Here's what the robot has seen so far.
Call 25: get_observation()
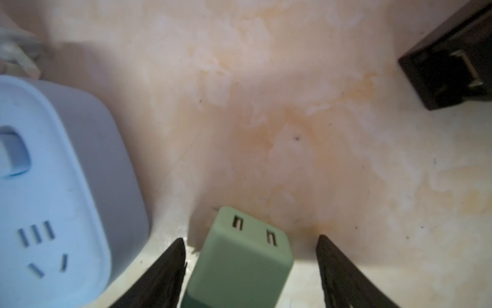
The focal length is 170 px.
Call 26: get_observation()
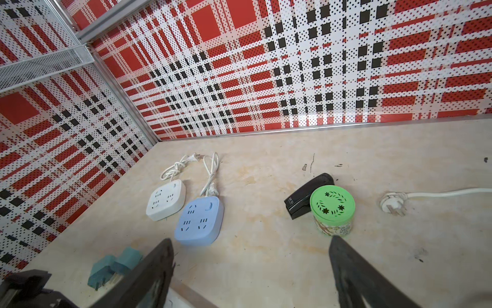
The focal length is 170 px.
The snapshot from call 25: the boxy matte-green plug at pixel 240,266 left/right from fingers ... 3 mm left
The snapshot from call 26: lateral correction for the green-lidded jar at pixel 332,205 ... right
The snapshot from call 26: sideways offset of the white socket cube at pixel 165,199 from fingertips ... 224 mm left
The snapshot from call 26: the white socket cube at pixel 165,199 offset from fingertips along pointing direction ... 299 mm
